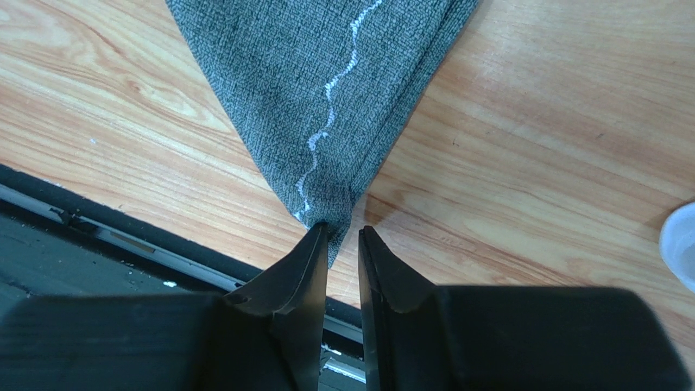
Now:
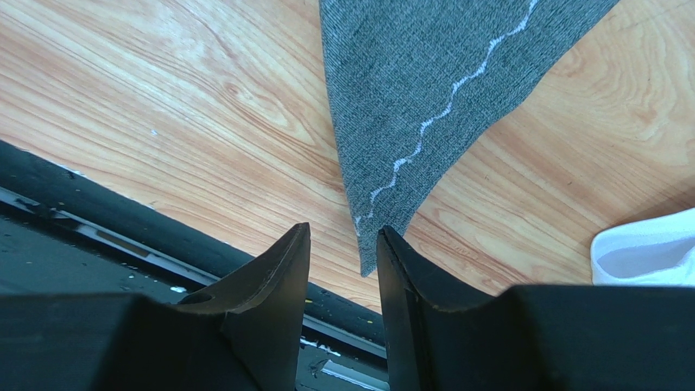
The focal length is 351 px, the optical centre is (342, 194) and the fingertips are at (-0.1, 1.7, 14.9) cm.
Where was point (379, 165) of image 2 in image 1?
[291, 150]
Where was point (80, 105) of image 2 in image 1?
[33, 125]
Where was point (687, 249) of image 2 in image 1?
out of view
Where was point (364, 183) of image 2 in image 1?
[283, 178]
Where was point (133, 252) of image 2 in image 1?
[141, 249]
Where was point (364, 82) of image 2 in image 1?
[237, 51]
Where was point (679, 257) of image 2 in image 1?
out of view
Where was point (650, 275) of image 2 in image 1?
out of view
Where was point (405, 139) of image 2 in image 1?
[311, 110]
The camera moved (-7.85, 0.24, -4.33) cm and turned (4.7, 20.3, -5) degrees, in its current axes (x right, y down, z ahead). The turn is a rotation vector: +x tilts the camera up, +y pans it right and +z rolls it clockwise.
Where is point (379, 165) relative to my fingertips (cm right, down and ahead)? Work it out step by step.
In image 1: (291, 150)
Lens distortion: small
With the camera's turn undone = (291, 150) rotated by (-4.7, -20.3, 5) degrees = (156, 165)
Parallax in x = 156 - 379 = -223 px
Pixels from centre = 156 - 342 = -186 px
Depth = (focal length * move right - pixels from centre * move ahead) / parallax = (351 * (-7.85) - (-186) * (-4.33)) / (-223) = (-2755.35 - 805.38) / (-223) = -3560.73 / (-223) = 16.0 cm
Right of the camera = (x - centre x) * depth / focal length = (379 - 342) * 16.0 / 351 = 1.7 cm
Down from the camera = (y - centre y) * depth / focal length = (165 - 194) * 16.0 / 351 = -1.3 cm
Offset = (right, down, depth) - fingertips = (1.7, -1.3, 16.0) - (-0.1, 1.7, 14.9) = (1.8, -3.0, 1.1) cm
Between the fingers? no
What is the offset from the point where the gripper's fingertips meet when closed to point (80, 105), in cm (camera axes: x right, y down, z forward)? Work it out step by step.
In image 1: (33, 125)
Lens distortion: small
With the camera's turn undone = (33, 125) rotated by (-4.7, -20.3, 5) degrees = (-282, 77)
Parallax in x = -282 - 80 = -362 px
Pixels from centre = -282 - 342 = -624 px
Depth = (focal length * move right - pixels from centre * move ahead) / parallax = (351 * (-7.85) - (-624) * (-4.33)) / (-362) = (-2755.35 - 2701.92) / (-362) = -5457.27 / (-362) = 15.1 cm
Right of the camera = (x - centre x) * depth / focal length = (80 - 342) * 15.1 / 351 = -11.3 cm
Down from the camera = (y - centre y) * depth / focal length = (105 - 194) * 15.1 / 351 = -3.8 cm
Offset = (right, down, depth) - fingertips = (-11.3, -3.8, 15.1) - (-0.1, 1.7, 14.9) = (-11.2, -5.5, 0.2) cm
Between the fingers? no
